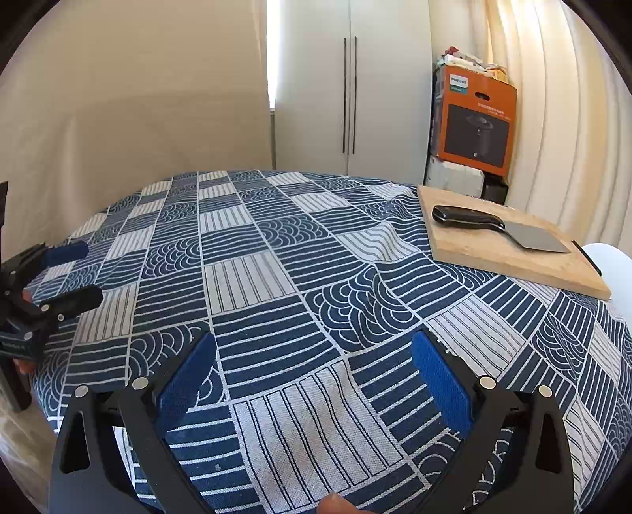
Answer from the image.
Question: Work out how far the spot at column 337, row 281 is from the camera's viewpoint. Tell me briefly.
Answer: 21.3 centimeters or so.

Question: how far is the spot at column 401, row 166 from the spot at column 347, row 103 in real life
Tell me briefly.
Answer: They're about 51.9 centimeters apart.

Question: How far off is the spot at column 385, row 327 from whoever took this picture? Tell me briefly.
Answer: Looks like 16.8 centimeters.

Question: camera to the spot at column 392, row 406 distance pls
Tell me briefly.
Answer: Roughly 11.7 centimeters from the viewpoint.

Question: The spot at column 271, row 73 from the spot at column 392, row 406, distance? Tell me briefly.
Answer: About 174.4 centimeters.

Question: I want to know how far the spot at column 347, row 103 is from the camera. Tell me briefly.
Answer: 123.7 centimeters from the camera.

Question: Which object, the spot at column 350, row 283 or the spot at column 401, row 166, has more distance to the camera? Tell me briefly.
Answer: the spot at column 401, row 166

